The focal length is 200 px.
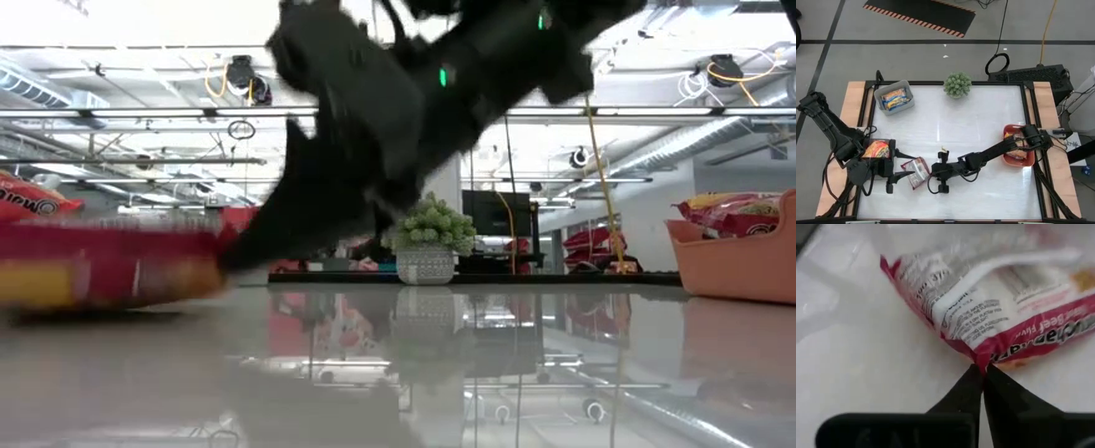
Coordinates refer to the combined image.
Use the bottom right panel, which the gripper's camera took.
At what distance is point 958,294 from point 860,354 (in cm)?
8.6

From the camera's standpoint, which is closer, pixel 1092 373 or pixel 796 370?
pixel 1092 373

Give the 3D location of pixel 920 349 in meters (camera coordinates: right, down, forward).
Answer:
(-0.017, 0.010, 0.145)

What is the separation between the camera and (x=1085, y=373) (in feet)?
0.386

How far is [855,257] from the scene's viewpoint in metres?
0.213

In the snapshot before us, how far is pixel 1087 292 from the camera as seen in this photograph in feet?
0.382

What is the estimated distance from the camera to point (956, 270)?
0.422 feet

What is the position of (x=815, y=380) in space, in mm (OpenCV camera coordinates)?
(-91, 31, 146)

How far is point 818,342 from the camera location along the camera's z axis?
0.534ft

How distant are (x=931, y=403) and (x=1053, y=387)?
75 mm

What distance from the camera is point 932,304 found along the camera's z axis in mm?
117

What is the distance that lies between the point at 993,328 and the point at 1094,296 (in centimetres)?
6.9

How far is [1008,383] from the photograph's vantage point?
0.077m

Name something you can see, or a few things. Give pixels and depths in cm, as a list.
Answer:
- red-and-white packet (1009, 304): 11.2 cm

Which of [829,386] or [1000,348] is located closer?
[1000,348]

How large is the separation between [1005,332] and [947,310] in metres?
0.035

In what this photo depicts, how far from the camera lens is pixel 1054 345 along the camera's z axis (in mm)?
115

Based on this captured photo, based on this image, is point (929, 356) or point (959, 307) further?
point (929, 356)
